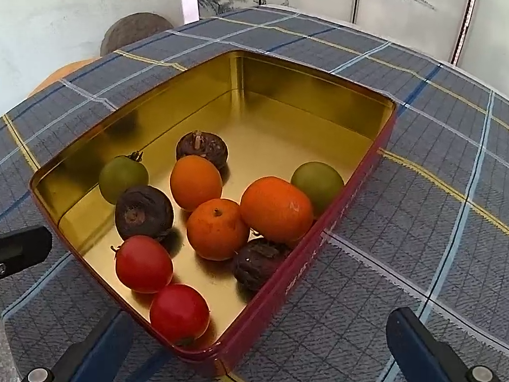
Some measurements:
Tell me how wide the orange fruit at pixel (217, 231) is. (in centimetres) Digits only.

3.4

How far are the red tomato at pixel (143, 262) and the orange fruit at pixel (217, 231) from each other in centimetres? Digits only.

4.5

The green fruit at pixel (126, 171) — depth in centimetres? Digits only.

19.2

